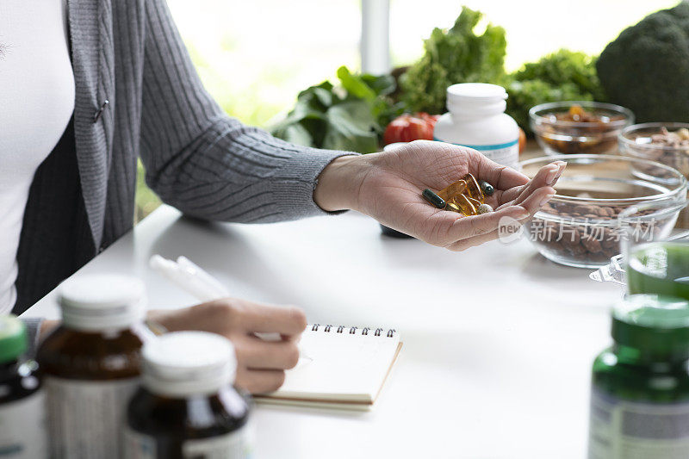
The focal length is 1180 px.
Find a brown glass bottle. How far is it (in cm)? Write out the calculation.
Position in the image: (93, 364)
Opposite edges: (77, 457), (107, 275)
Apparent span = sqrt((107 - 77)^2 + (457 - 275)^2) = 184 px
Actual span ≈ 10.6 cm
Distance = focal length * actual span / apparent span = 1180 * 10.6 / 184 = 68.0 cm
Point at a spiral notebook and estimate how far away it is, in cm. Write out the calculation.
Position in the image: (338, 369)
Opposite edges: (257, 401), (400, 341)
Apparent span = sqrt((400 - 257)^2 + (401 - 341)^2) = 155 px
Actual span ≈ 12.2 cm
Distance = focal length * actual span / apparent span = 1180 * 12.2 / 155 = 92.9 cm
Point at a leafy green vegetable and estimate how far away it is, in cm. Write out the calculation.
Position in the image: (342, 113)
Opposite edges: (273, 133), (399, 104)
Apparent span = sqrt((399 - 273)^2 + (133 - 104)^2) = 129 px
Actual span ≈ 16.6 cm
Distance = focal length * actual span / apparent span = 1180 * 16.6 / 129 = 151.8 cm
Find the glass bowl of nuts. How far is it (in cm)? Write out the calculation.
Position in the image: (579, 127)
Opposite edges: (530, 127), (633, 121)
Apparent span = sqrt((633 - 530)^2 + (127 - 121)^2) = 103 px
Actual span ≈ 12.9 cm
Distance = focal length * actual span / apparent span = 1180 * 12.9 / 103 = 147.8 cm
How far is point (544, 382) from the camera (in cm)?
92.7
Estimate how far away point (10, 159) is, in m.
1.122
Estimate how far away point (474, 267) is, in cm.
116.3
